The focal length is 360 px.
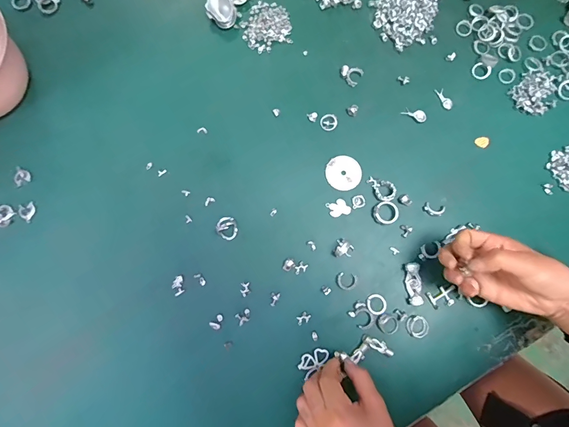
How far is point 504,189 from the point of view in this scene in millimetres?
432

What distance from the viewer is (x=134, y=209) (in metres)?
0.433

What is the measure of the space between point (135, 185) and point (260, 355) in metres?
0.244

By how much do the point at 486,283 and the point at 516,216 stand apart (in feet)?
0.410

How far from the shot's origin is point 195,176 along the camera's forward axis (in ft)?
1.432

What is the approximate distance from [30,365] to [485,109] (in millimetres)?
604

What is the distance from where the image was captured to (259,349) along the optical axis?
406mm

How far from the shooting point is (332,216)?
0.426m

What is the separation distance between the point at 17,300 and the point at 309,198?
0.340m

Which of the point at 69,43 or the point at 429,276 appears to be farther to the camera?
the point at 69,43

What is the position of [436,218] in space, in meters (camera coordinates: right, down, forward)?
(0.181, 0.005, 0.422)

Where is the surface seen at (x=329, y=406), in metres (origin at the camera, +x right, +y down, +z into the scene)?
(0.041, 0.171, 0.334)

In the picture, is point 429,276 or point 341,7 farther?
point 341,7

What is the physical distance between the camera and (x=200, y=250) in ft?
1.393

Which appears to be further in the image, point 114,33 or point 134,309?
point 114,33

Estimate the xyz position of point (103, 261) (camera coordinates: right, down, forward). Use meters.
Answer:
(-0.206, 0.053, 0.426)

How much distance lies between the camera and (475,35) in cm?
45.6

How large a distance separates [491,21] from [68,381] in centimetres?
66.6

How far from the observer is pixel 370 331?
1.331 ft

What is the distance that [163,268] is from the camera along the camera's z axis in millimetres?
423

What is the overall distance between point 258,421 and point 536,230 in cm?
38.2
